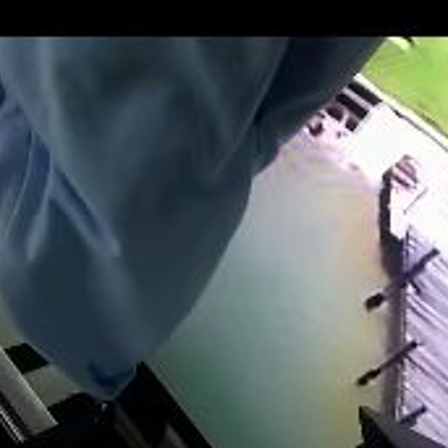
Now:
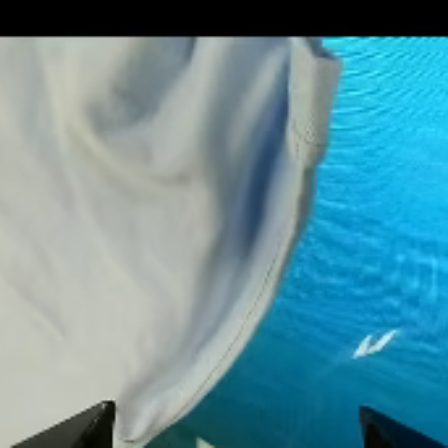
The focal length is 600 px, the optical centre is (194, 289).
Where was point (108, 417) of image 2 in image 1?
on the gripper
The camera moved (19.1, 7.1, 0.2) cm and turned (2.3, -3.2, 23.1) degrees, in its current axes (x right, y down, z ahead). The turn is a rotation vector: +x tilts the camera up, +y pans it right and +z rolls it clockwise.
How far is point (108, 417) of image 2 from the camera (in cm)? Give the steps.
Match in image 1: it moves with the camera, so can't triangulate
Depth ~ 18.7 cm
